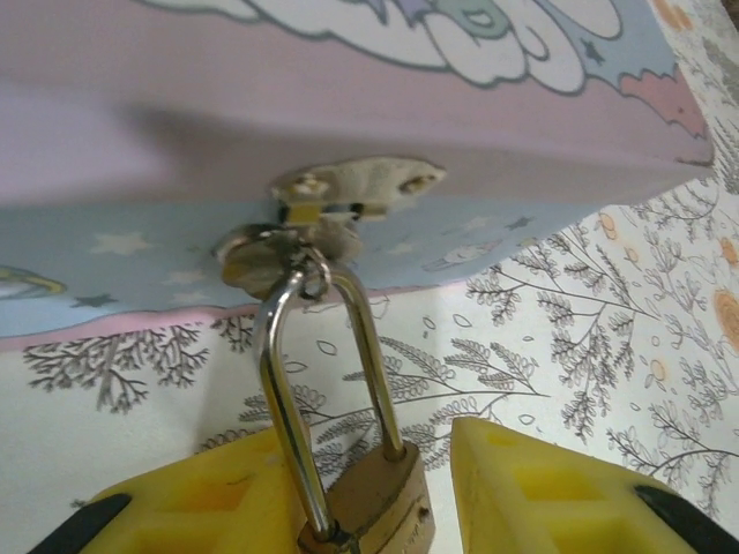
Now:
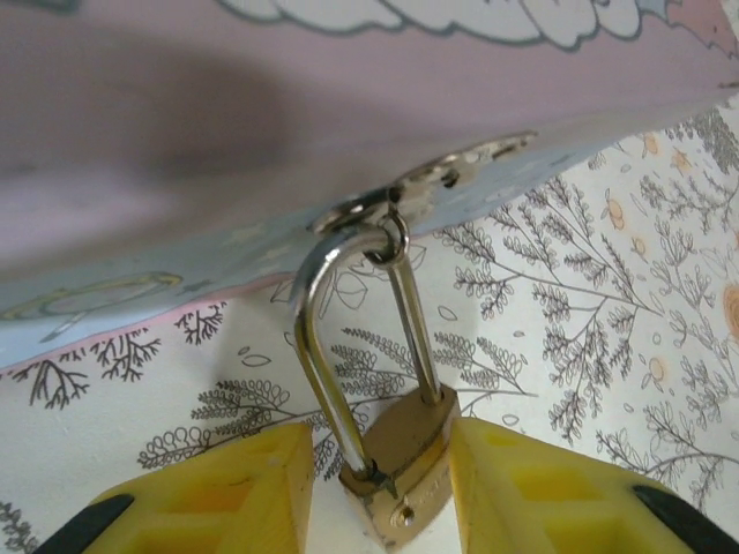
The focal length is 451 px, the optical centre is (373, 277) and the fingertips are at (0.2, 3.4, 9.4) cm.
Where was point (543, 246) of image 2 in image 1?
[544, 257]
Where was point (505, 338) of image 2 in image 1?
[516, 343]
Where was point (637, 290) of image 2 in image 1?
[634, 296]
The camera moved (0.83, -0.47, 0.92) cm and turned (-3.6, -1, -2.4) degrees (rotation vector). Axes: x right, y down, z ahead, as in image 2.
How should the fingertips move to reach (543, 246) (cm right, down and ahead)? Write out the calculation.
Match in image 1: (544, 257)
Lens distortion: small
Corrected for the turn = (544, 257) rotated by (3.6, 1, 2.4) degrees = (555, 236)
Shift in x = 555 - 543 = 12 px
Pixels from centre = 555 - 373 = 182 px
Depth = (focal length * move right - pixels from centre * move ahead) / shift = (451 * 0.83 - 182 * 0.92) / 12 = (374.33 - 167.44) / 12 = 206.89 / 12 = 17.2 cm
Right of the camera = (x - centre x) * depth / focal length = (543 - 373) * 17.2 / 451 = 6.5 cm
Down from the camera = (y - centre y) * depth / focal length = (246 - 277) * 17.2 / 451 = -1.2 cm
From the fingertips = (right, down, depth) - fingertips = (6.5, -1.2, 17.2) - (0.2, 3.4, 9.4) = (6.3, -4.6, 7.8) cm
Is that point where the fingertips would close? no
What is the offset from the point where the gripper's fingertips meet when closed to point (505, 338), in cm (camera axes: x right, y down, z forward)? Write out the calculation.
Match in image 1: (516, 343)
Lens distortion: small
Corrected for the turn = (516, 343) rotated by (3.6, 1, 2.4) degrees = (521, 321)
Shift in y = 321 - 338 = -17 px
Pixels from centre = 321 - 277 = 44 px
Depth = (focal length * move down - pixels from centre * move ahead) / shift = (451 * (-0.47) - 44 * 0.92) / (-17) = (-211.97 - 40.48) / (-17) = -252.45 / (-17) = 14.8 cm
Right of the camera = (x - centre x) * depth / focal length = (505 - 373) * 14.8 / 451 = 4.3 cm
Down from the camera = (y - centre y) * depth / focal length = (338 - 277) * 14.8 / 451 = 2.0 cm
From the fingertips = (right, down, depth) - fingertips = (4.3, 2.0, 14.8) - (0.2, 3.4, 9.4) = (4.1, -1.4, 5.4) cm
Is that point where the fingertips would close? no
